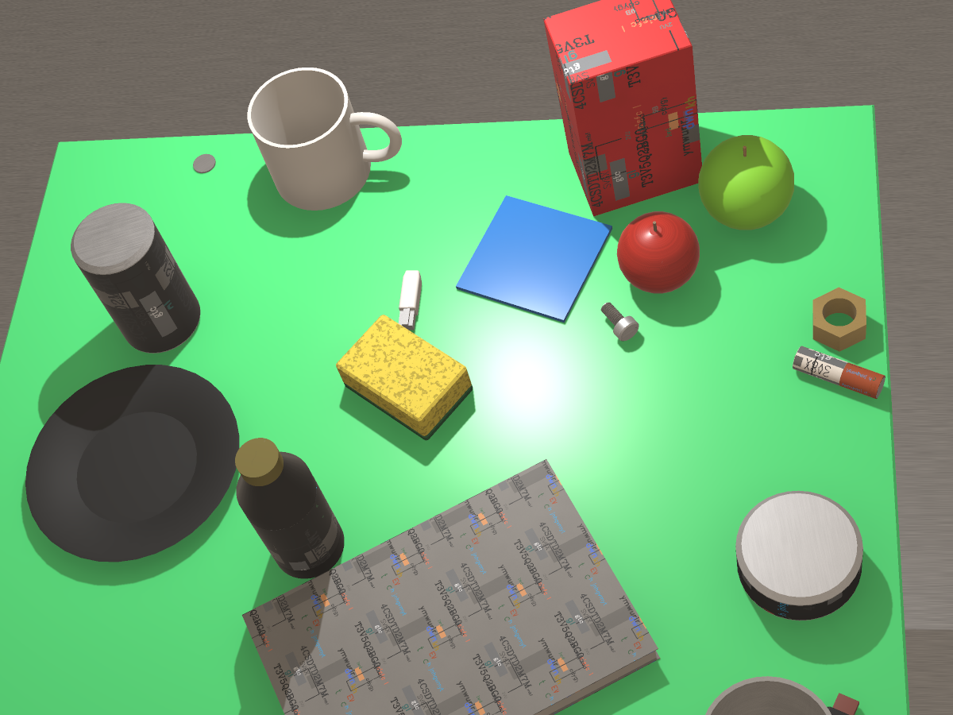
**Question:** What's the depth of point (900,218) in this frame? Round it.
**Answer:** 2.3 m.

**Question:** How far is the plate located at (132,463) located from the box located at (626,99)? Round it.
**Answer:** 0.5 m.

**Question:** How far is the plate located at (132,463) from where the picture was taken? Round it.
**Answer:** 1.3 m.

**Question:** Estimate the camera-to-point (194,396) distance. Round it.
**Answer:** 1.3 m.

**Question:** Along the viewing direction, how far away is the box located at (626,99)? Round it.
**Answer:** 1.2 m.

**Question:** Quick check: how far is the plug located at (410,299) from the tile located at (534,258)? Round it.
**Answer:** 0.1 m.

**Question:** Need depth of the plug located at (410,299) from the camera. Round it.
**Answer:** 1.3 m.

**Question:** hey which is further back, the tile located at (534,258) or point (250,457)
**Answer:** The tile located at (534,258).

